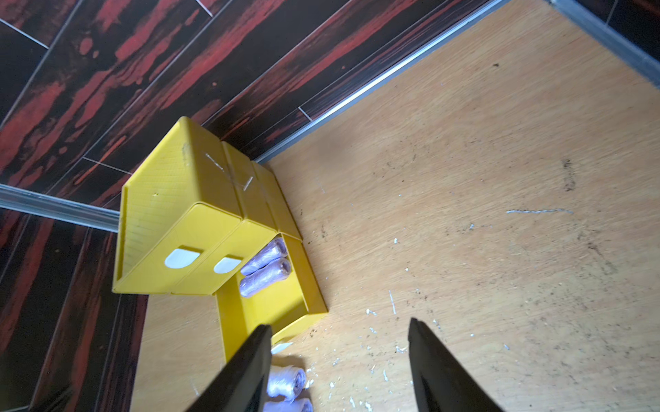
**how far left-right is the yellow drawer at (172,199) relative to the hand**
left 23.3cm

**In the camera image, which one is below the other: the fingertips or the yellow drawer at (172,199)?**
the fingertips

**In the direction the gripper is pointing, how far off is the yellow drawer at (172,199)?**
23.1cm

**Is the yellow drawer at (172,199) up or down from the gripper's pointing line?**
down

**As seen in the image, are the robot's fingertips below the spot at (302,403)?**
no

